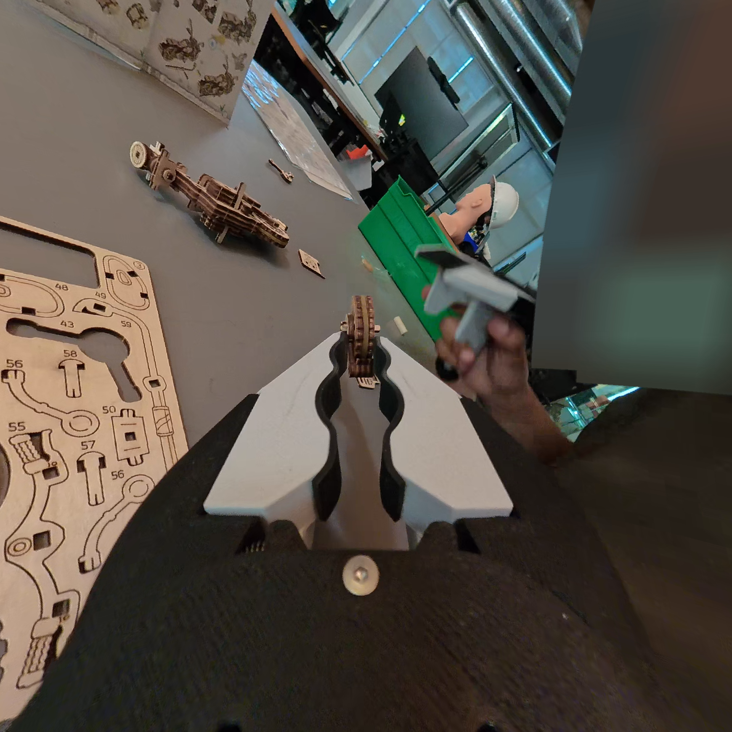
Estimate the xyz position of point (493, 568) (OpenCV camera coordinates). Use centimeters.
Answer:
(2.1, 3.4, 5.1)

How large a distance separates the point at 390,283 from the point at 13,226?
44.6cm

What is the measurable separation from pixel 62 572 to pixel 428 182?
3533 millimetres

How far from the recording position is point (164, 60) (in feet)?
0.84

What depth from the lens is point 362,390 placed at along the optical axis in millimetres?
264

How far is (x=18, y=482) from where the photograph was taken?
0.281 feet

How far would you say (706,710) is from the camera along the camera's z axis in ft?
0.45

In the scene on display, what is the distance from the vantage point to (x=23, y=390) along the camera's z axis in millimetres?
95

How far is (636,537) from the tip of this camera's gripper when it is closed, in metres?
0.23

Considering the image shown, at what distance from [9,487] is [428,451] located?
0.374 feet

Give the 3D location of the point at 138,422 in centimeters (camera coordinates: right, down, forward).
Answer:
(-8.6, 2.1, 11.6)

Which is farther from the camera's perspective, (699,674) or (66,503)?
(699,674)

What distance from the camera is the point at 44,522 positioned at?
0.280 ft

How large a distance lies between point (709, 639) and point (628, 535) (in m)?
0.06

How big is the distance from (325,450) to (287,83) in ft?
14.38

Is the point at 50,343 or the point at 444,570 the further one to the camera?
the point at 50,343

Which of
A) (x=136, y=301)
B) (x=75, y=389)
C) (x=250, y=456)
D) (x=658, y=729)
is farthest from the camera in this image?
(x=136, y=301)

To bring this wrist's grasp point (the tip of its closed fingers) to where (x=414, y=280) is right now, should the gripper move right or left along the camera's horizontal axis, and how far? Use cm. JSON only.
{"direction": "right", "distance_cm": 8.3}

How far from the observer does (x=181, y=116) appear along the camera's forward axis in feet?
0.85

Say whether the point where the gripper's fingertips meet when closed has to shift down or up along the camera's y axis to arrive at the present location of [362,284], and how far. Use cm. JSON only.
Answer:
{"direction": "up", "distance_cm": 9.3}

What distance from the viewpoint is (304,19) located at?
2.59 meters

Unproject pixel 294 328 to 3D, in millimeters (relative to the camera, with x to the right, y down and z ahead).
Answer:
(-55, -29, 233)

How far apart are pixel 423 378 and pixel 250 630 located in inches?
3.03

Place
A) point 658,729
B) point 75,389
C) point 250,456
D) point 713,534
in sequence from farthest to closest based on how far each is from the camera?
point 713,534, point 75,389, point 250,456, point 658,729

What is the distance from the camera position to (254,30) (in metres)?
0.29

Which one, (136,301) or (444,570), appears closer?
(444,570)

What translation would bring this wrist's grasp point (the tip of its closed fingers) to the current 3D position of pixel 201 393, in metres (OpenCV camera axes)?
(-0.078, 0.027, -0.007)
